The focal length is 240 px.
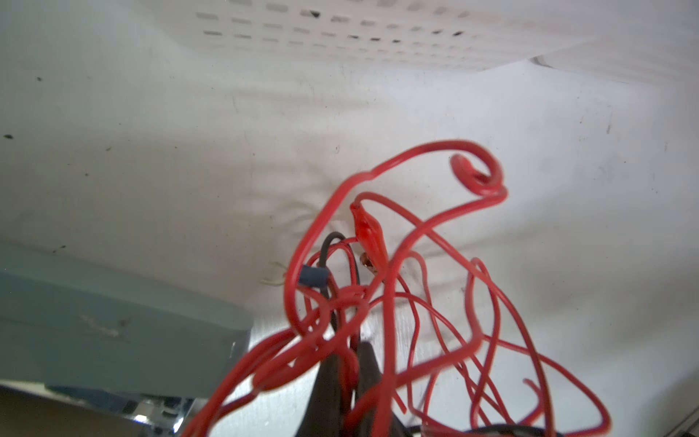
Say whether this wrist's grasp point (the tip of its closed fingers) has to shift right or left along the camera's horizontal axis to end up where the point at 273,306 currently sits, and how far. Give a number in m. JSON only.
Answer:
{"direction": "left", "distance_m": 0.041}

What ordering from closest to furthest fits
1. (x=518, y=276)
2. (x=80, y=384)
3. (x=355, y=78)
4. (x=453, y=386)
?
1. (x=80, y=384)
2. (x=355, y=78)
3. (x=453, y=386)
4. (x=518, y=276)

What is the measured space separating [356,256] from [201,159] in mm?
96

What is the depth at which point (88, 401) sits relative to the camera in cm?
8.7

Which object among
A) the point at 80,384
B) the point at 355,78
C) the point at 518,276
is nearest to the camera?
the point at 80,384

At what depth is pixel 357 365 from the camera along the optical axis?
0.261 feet

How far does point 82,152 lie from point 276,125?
84mm

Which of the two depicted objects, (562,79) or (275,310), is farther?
(562,79)

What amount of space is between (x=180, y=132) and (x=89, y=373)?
0.312 feet

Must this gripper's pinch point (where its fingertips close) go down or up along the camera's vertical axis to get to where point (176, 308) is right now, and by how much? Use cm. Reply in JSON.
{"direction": "up", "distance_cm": 1.8}

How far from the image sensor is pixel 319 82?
14.1 cm

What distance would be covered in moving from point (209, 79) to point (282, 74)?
3.6 cm

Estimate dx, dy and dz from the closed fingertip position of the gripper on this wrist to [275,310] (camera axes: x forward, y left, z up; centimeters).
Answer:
(4.0, 4.0, 0.4)

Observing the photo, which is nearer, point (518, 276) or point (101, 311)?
point (101, 311)

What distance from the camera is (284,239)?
0.445ft

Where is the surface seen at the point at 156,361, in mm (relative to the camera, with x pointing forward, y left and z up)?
(89, 70, -49)

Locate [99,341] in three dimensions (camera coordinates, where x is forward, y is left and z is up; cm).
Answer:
(8.3, 8.5, -3.9)

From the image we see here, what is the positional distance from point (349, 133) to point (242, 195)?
0.227 ft

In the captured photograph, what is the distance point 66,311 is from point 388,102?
0.561 feet

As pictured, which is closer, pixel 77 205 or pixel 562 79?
pixel 77 205

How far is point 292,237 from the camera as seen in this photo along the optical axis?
0.137 meters

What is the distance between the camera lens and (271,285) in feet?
0.438

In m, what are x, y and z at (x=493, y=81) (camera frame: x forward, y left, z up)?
(0.189, -0.112, 0.099)

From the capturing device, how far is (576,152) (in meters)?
0.226

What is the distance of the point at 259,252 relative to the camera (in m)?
0.131

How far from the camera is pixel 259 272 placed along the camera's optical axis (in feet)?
0.431

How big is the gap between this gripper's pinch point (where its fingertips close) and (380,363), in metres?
0.075
